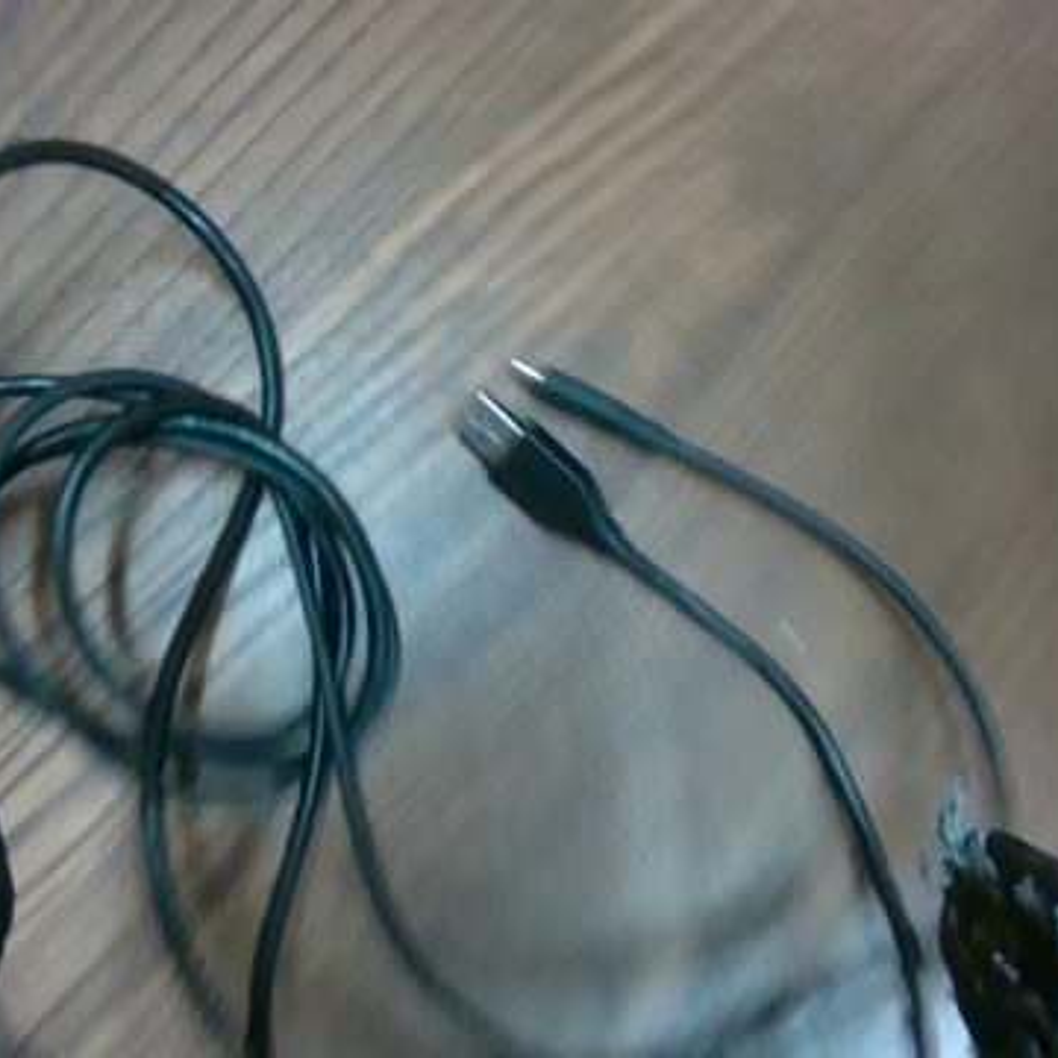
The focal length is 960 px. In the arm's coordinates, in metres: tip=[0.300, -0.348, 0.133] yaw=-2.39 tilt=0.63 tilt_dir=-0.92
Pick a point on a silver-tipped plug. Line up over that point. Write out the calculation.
Silver-tipped plug: pixel (492, 430)
Spot straight below the gripper: (446, 765)
Gap right in the picture ≈ 0.011 m
Gap up in the picture ≈ 0.080 m
Picture right, in the arm's axes = (cos(yaw), sin(yaw)) = (cos(-2.39), sin(-2.39)) = (-0.731, -0.683)
Picture up, in the arm's axes = (-sin(yaw), cos(yaw)) = (0.683, -0.731)
Move = gap right × picture right + gap up × picture up = 0.011 × (-0.731, -0.683) + 0.080 × (0.683, -0.731) = (0.047, -0.066) m
New position = tip + move = (0.300, -0.348) + (0.047, -0.066) = (0.347, -0.414) m
Length of the move = √(0.047² + (-0.066)²) = 0.081 m
Lined up to begin with (within 0.02 m)? 0.081 ≥ 0.02, so no
